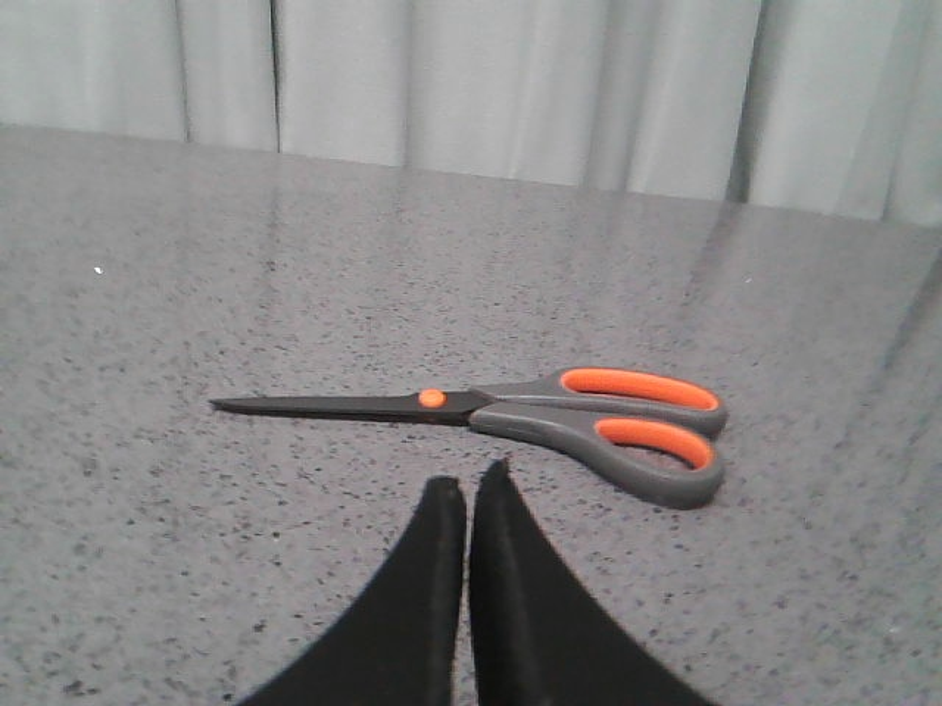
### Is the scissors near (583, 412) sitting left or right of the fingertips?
right

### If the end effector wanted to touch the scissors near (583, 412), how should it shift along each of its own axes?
4.6 cm right / 5.9 cm down / 15.4 cm forward

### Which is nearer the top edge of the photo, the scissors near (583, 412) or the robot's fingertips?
the scissors near (583, 412)

